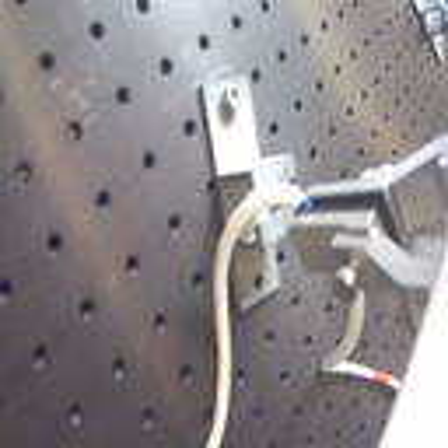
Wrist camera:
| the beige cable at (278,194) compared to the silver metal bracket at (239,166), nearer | the beige cable |
